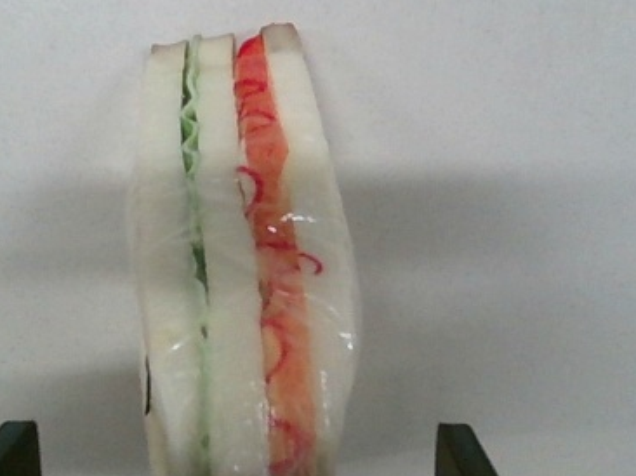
The tray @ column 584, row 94 — how much sideways and how much up or down to line up?

Go 0.113 m right and 0.082 m up.

How far does the hand need to go straight ahead to be even with the tray?

That'd be 0.083 m.

